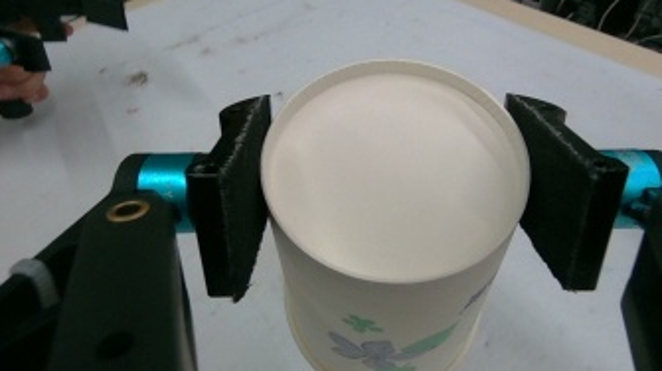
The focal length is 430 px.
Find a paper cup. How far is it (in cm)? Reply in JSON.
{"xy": [396, 158], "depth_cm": 8.9}
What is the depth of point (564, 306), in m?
0.229
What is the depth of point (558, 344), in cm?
21.6
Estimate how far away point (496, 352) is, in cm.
21.6
